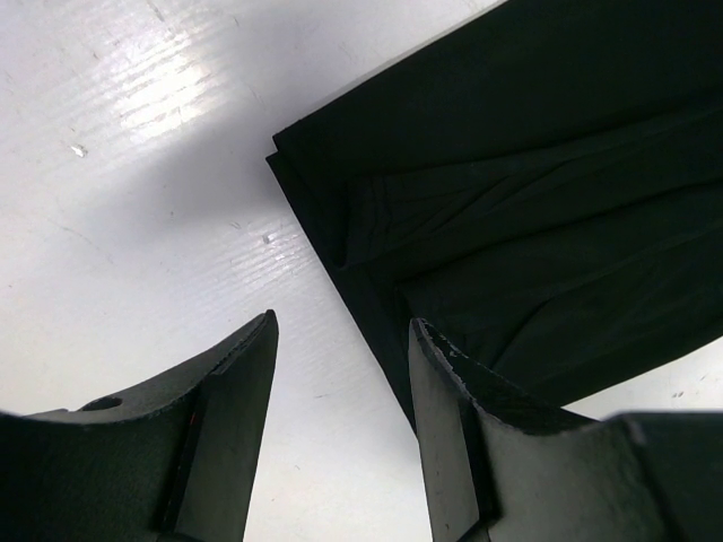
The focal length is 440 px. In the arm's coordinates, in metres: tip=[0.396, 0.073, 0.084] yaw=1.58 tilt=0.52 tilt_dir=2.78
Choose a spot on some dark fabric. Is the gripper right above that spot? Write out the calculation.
Dark fabric: pixel (513, 189)
Where the gripper would land: (319, 254)
Offset right in the picture ≈ 0.096 m
Offset up in the picture ≈ 0.028 m
Picture right, in the arm's axes = (cos(yaw), sin(yaw)) = (cos(1.58), sin(1.58)) = (-0.009, 1.000)
Picture up, in the arm's axes = (-sin(yaw), cos(yaw)) = (-1.000, -0.009)
Move = offset right × picture right + offset up × picture up = 0.096 × (-0.009, 1.000) + 0.028 × (-1.000, -0.009) = (-0.029, 0.096) m
Target = tip + move = (0.396, 0.073) + (-0.029, 0.096) = (0.367, 0.169) m
Distance to move = √((-0.029)² + 0.096²) = 0.100 m
Lined up (within 0.02 m)? 0.100 ≥ 0.02, so no
